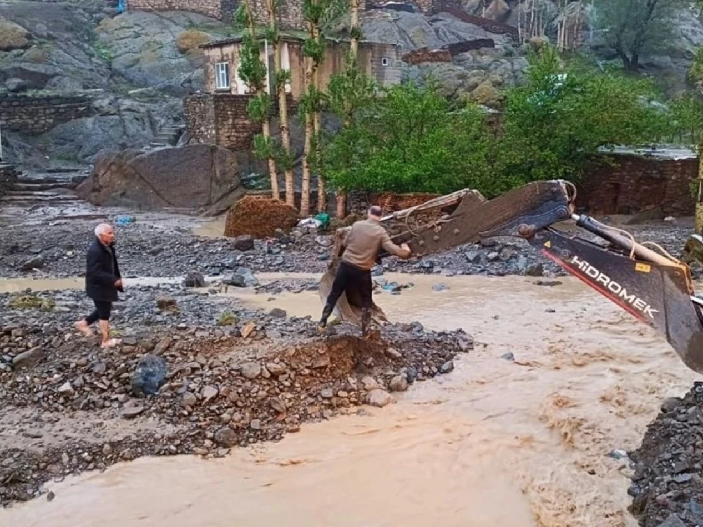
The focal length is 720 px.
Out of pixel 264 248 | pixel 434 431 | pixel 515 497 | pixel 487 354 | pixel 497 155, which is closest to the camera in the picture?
pixel 515 497

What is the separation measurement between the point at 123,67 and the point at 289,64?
46.3ft

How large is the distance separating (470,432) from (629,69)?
117 feet

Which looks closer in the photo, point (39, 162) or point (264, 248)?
point (264, 248)

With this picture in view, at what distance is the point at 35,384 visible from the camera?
7.69 metres

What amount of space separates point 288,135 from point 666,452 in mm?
16804

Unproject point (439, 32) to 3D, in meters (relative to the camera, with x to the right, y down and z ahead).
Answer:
(5.08, -13.29, 41.14)

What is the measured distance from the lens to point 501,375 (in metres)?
8.78

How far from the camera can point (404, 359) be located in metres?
8.73

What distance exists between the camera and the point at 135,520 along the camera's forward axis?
5.93m

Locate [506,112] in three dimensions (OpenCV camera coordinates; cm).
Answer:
(472, -457, 2162)

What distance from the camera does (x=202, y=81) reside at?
117 ft

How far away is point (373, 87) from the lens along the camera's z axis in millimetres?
19726

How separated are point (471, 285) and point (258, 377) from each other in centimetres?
692

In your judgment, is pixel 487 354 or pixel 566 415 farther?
pixel 487 354

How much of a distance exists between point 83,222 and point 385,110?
9.28 meters

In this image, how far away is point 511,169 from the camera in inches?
828

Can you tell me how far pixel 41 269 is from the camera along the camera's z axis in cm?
1536

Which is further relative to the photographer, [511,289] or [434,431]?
[511,289]

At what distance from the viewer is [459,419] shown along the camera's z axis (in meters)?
7.59

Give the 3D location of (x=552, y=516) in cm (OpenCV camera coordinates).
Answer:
(164, 206, 579)

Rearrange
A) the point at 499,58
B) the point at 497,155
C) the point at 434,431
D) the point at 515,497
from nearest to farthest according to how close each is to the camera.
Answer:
1. the point at 515,497
2. the point at 434,431
3. the point at 497,155
4. the point at 499,58

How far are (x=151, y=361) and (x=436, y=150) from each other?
12.5 metres
